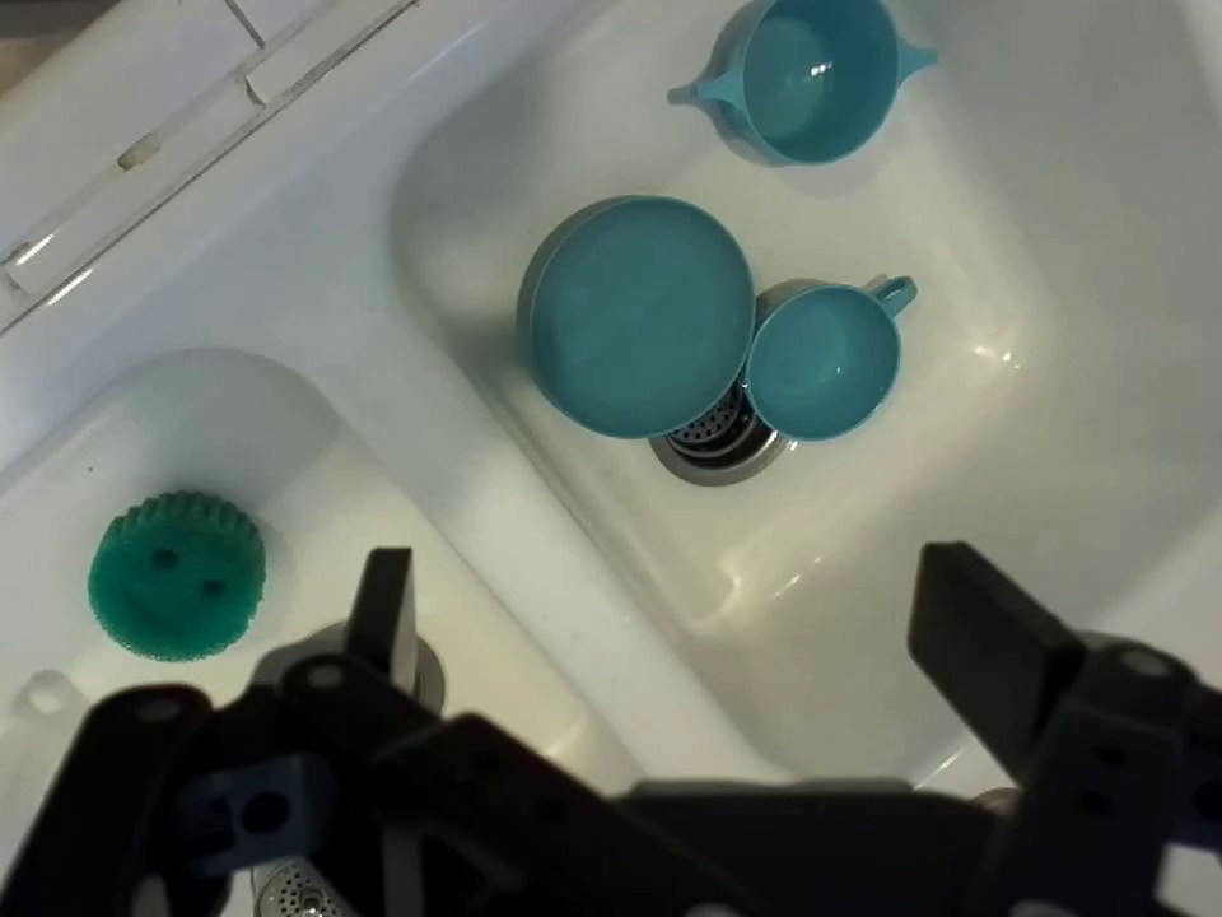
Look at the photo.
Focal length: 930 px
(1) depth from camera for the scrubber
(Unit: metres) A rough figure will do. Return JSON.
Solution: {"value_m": 0.55}
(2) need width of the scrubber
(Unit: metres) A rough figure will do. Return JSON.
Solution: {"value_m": 0.10}
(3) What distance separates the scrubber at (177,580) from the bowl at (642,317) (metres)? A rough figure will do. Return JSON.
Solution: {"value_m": 0.32}
